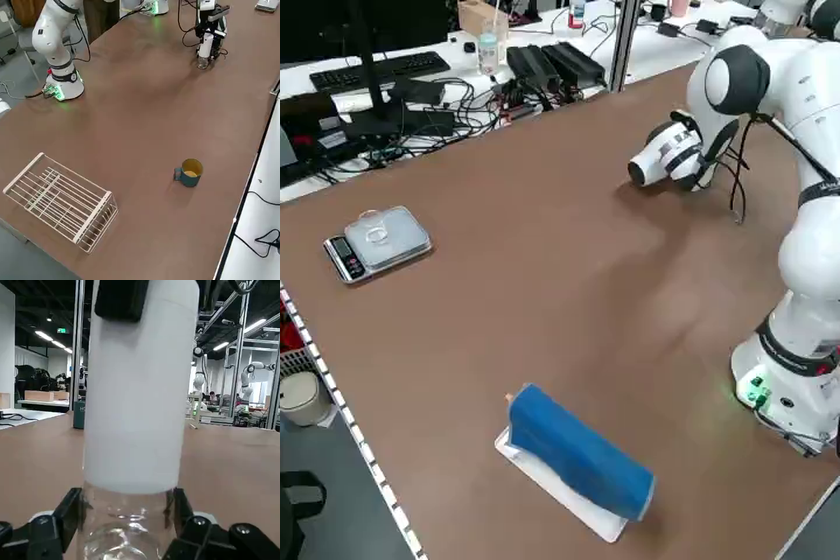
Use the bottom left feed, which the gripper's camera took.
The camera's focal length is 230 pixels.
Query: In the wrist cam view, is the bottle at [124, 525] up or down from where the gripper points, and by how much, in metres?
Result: Down by 0.005 m
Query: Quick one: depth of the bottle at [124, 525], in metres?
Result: 0.130 m
